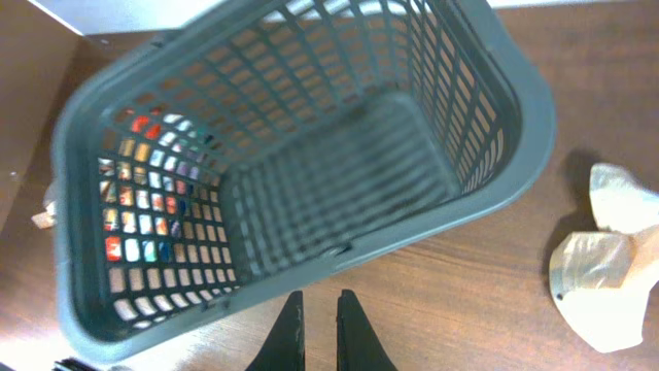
the spot at pixel (241, 200) depth = 57 centimetres
depth to the spot at pixel (327, 190) = 52 centimetres
depth at the spot at pixel (309, 210) = 52 centimetres
the spot at pixel (509, 291) distance to camera = 43 centimetres
the spot at pixel (538, 169) z distance from camera = 20 centimetres
the spot at pixel (538, 31) z distance from camera = 51 centimetres
